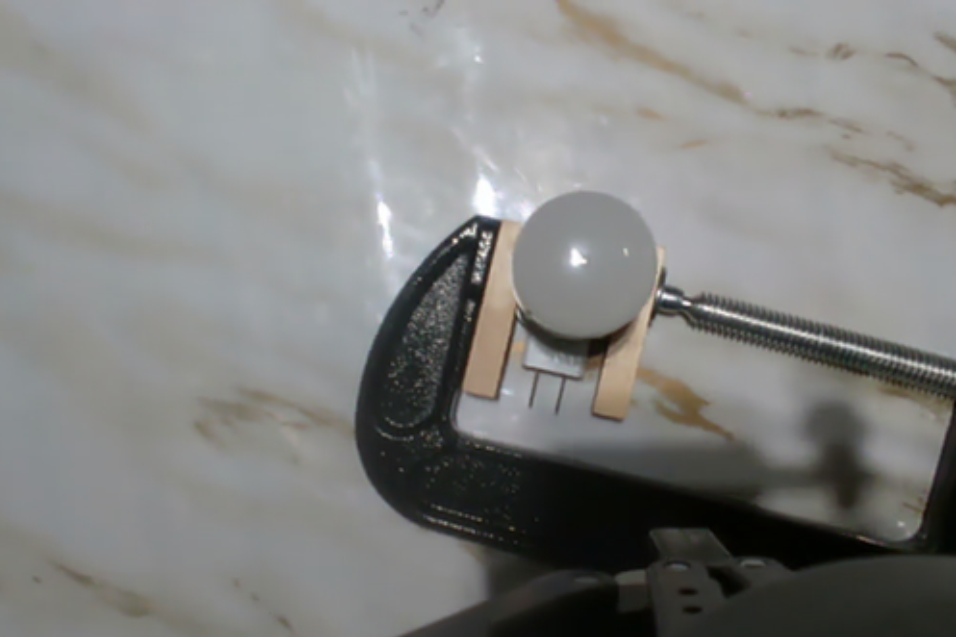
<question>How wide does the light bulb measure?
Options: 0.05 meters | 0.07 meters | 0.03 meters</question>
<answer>0.05 meters</answer>
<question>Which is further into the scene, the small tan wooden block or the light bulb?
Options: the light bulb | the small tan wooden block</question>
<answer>the small tan wooden block</answer>
